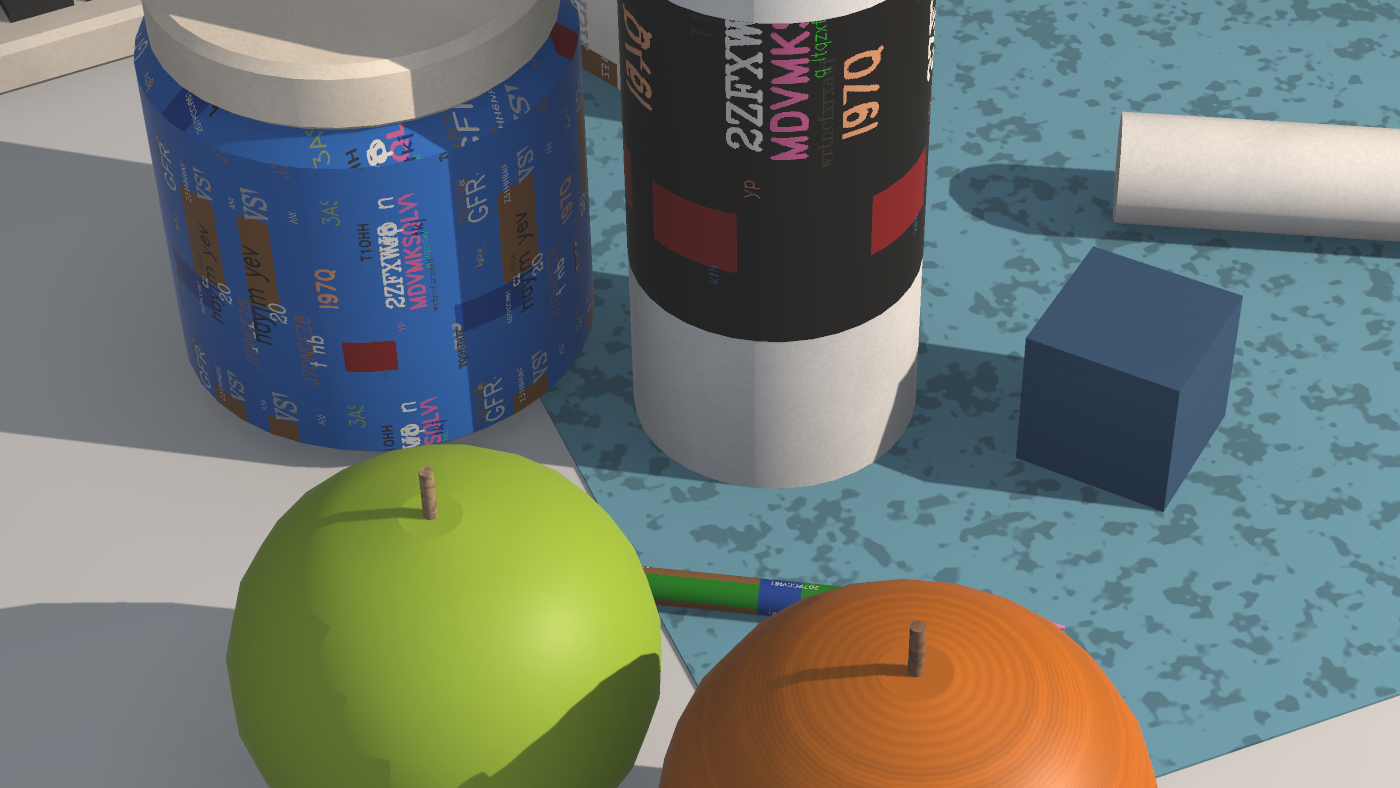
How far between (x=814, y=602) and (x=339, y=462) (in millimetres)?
160

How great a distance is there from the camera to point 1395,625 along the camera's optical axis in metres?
0.550

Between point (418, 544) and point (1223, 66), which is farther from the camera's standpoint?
point (1223, 66)

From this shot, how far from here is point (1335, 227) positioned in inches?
24.65

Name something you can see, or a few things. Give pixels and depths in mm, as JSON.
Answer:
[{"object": "block", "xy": [1127, 377], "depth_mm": 556}]

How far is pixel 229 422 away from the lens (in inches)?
23.57

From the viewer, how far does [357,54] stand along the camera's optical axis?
526 mm

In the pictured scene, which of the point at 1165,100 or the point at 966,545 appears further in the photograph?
the point at 1165,100

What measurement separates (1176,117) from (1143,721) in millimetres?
160

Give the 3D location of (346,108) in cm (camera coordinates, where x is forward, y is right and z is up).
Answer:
(52.8, -6.6, 5.3)

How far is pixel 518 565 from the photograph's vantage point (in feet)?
1.548

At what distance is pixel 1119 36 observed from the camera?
2.288ft

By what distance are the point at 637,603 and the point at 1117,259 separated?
0.149 metres

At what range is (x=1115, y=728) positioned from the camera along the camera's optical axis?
0.447 metres

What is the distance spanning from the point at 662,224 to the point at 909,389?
7.3 centimetres

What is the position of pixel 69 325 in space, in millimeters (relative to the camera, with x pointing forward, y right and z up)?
(623, -139, 15)

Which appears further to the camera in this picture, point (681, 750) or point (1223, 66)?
point (1223, 66)

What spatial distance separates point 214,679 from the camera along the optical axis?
54.5cm
